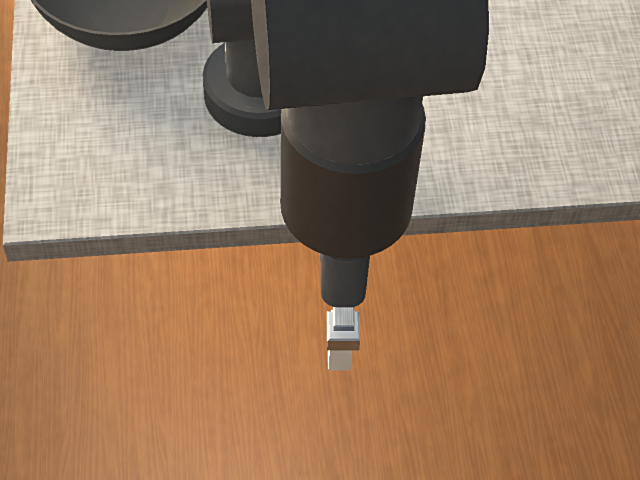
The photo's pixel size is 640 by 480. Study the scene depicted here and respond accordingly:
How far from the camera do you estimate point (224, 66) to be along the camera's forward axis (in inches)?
47.72

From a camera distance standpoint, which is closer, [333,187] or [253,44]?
[333,187]

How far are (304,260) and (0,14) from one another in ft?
2.48

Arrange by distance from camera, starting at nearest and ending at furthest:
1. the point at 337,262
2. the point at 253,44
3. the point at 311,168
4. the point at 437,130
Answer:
the point at 311,168 < the point at 337,262 < the point at 253,44 < the point at 437,130

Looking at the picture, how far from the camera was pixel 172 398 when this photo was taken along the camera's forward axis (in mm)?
1854

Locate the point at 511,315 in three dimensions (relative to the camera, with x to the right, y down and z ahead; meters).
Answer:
(0.295, 0.116, 1.952)

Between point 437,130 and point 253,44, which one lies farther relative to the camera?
point 437,130

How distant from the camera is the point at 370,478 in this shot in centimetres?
179.3

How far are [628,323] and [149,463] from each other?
75.6 centimetres

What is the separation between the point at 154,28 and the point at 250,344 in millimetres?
803

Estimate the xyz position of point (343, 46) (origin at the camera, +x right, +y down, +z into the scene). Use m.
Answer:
(0.009, -0.077, 0.507)

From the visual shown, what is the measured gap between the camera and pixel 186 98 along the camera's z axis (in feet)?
4.05

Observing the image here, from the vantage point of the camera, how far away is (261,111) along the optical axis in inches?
46.53

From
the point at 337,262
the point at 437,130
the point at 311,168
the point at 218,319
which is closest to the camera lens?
the point at 311,168

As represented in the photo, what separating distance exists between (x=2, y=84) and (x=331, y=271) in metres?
1.65

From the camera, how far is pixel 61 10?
50.12 inches

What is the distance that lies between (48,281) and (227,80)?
0.86 metres

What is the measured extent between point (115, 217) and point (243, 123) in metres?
0.15

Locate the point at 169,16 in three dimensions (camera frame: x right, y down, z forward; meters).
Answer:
(-0.153, -0.227, 1.288)

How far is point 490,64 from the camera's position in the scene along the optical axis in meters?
1.27

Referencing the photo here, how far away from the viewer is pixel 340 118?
0.56 meters

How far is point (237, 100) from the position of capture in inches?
46.80

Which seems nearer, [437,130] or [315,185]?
[315,185]
